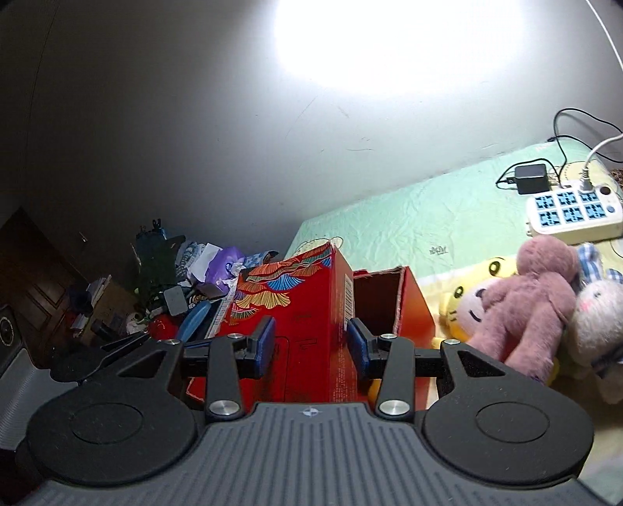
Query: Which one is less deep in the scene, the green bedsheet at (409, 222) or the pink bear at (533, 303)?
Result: The pink bear.
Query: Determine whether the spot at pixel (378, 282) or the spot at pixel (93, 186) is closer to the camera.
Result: The spot at pixel (378, 282).
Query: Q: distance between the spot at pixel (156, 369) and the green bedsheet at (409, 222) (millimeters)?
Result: 559 mm.
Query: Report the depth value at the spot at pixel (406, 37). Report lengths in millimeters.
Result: 425 mm.
